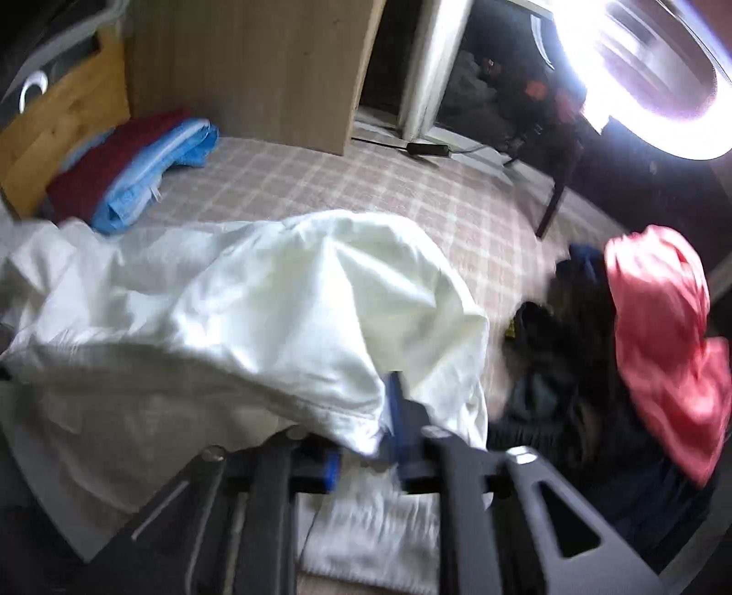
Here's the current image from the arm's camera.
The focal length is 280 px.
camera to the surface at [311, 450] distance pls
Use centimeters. 7.7 cm
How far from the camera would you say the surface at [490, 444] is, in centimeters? 17.5 cm
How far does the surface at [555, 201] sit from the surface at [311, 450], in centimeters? 41.7 cm
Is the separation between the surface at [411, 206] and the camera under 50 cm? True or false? true
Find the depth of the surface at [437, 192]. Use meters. 0.361 m
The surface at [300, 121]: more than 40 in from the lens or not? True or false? false
